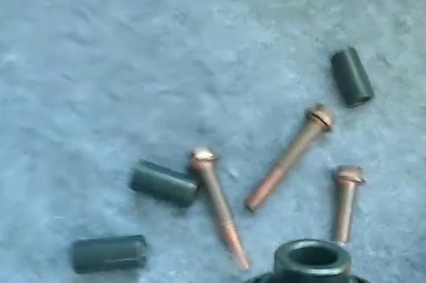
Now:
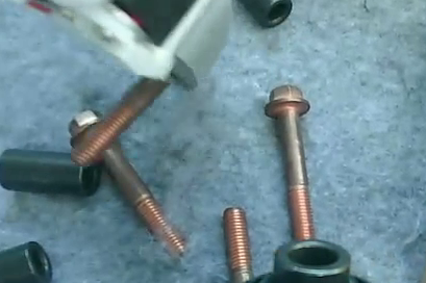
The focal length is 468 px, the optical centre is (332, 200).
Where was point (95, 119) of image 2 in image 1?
[208, 155]
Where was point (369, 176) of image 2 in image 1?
[393, 246]
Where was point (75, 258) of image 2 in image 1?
[166, 253]
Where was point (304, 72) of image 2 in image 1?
[367, 151]
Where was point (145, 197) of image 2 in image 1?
[229, 222]
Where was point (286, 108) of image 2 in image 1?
[348, 183]
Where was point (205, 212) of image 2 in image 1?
[268, 243]
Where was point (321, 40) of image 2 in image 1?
[388, 128]
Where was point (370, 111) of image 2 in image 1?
[407, 195]
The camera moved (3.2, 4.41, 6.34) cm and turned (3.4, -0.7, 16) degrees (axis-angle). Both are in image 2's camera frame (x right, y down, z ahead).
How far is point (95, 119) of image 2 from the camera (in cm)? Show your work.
Match in image 1: (208, 155)
Lens distortion: small
Corrected for the turn = (208, 155) rotated by (-3.4, 0.7, -16) degrees = (211, 218)
Disparity in x = 211 - 95 = 116 px
Pixels from centre = 211 - 332 = -121 px
Depth = (focal length * move right - pixels from centre * move ahead) / disparity = (468 * 3.2 - (-121) * 6.34) / 116 = (1497.6 - (-767.14)) / 116 = 2264.74 / 116 = 19.5 cm
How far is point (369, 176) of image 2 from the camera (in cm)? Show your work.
Match in image 1: (393, 246)
Lens distortion: small
Corrected for the turn = (393, 246) rotated by (-3.4, 0.7, -16) degrees = (413, 254)
Disparity in y = 254 - 176 = 78 px
Pixels from centre = 254 - 200 = 54 px
Depth = (focal length * move down - pixels from centre * move ahead) / disparity = (468 * 4.41 - 54 * 6.34) / 78 = (2063.88 - 342.36) / 78 = 1721.52 / 78 = 22.1 cm
